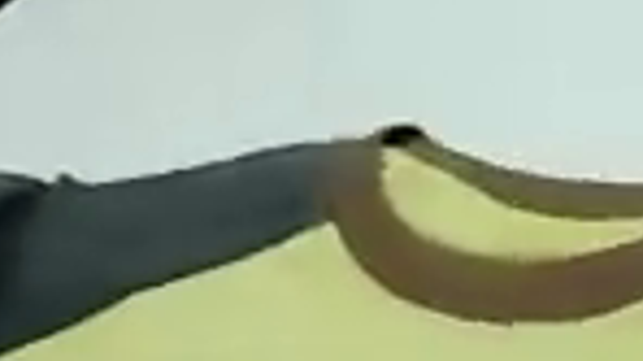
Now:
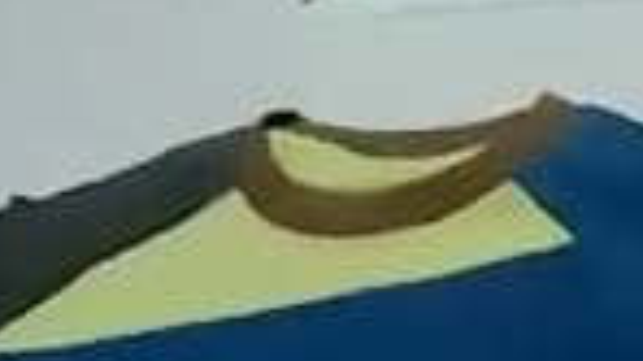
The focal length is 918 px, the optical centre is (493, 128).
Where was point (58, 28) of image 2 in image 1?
out of view
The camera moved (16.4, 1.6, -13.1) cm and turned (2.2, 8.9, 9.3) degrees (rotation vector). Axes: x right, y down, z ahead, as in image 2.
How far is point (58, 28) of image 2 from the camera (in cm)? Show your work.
Same point in image 1: out of view, so can't triangulate
Depth by eye: about 56.7 cm
